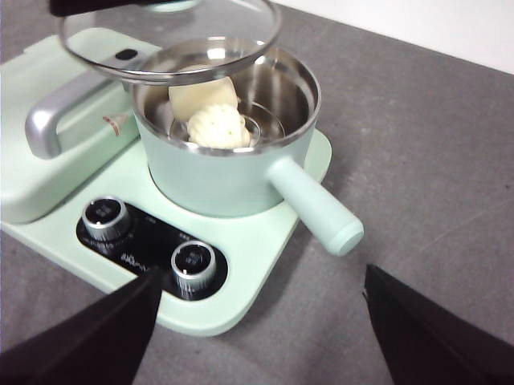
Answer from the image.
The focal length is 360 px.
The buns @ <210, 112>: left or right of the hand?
Left
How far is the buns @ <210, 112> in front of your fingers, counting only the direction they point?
0.209 m
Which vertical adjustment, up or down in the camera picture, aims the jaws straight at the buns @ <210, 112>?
Up
